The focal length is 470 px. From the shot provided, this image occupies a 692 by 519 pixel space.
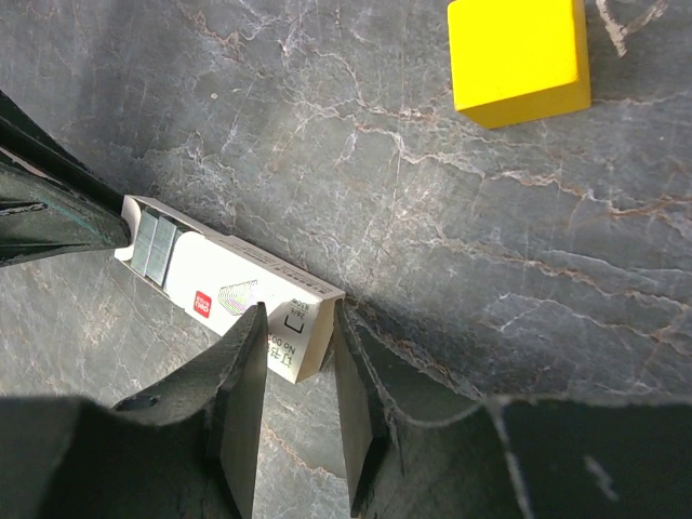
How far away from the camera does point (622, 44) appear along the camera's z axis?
0.374ft

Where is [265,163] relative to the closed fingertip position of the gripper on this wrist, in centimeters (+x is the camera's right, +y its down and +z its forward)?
(-1.5, -5.3, 2.3)

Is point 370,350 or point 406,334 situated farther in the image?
point 406,334

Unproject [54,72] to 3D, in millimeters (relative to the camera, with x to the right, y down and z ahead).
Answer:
(-167, -107, 252)

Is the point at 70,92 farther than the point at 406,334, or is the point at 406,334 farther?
the point at 70,92

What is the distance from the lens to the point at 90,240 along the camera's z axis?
19.1 centimetres

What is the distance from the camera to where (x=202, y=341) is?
0.193 metres

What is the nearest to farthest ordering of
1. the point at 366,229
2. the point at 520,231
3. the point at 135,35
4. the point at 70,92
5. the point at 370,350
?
the point at 370,350 < the point at 520,231 < the point at 366,229 < the point at 135,35 < the point at 70,92

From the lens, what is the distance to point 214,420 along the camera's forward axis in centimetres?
6.4

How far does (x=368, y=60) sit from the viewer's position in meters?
0.148

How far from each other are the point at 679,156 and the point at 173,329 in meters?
0.186

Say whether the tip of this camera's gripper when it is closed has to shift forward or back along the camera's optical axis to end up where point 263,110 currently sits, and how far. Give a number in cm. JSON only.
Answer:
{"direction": "forward", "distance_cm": 2.3}

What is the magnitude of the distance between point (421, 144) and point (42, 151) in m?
0.156

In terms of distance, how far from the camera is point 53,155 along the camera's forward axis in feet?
0.612

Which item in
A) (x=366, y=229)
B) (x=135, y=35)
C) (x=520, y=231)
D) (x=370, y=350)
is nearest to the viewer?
(x=370, y=350)

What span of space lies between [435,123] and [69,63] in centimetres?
21.7

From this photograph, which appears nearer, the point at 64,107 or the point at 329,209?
the point at 329,209

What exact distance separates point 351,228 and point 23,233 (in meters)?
0.144

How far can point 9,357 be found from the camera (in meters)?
0.297

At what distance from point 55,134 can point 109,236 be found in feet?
0.365

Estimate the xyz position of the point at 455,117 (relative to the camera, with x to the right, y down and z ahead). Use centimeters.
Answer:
(3.0, -4.0, 13.5)

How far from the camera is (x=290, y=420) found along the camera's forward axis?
0.170 metres

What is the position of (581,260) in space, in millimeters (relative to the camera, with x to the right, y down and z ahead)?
(57, 0, 120)

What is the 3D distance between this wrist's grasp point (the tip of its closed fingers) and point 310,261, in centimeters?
2.2

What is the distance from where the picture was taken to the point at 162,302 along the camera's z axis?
0.677ft

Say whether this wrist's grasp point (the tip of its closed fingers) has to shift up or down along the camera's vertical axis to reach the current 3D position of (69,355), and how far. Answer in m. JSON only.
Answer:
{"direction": "down", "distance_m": 0.038}

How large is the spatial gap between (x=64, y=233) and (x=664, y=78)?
20.8 centimetres
